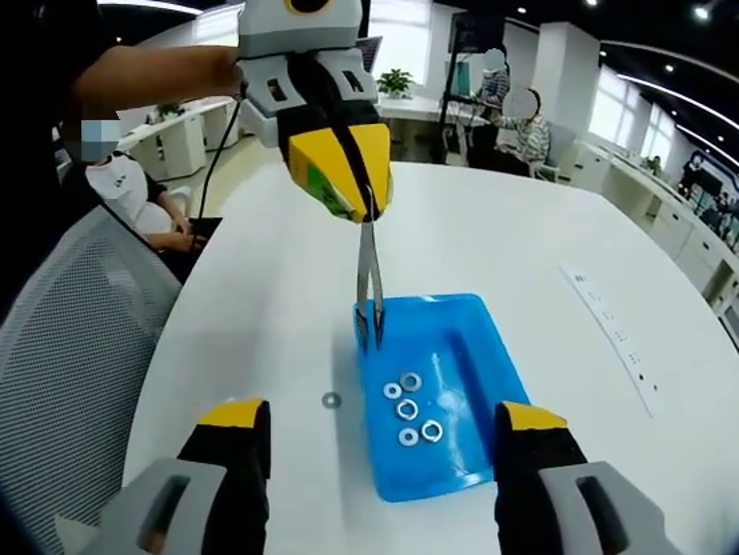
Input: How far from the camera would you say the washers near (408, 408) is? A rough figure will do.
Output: 221 millimeters
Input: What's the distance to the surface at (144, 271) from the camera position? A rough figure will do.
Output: 272 millimeters
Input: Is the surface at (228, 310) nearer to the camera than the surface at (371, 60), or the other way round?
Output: the surface at (228, 310)
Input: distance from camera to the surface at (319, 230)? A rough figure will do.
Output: 433 millimeters
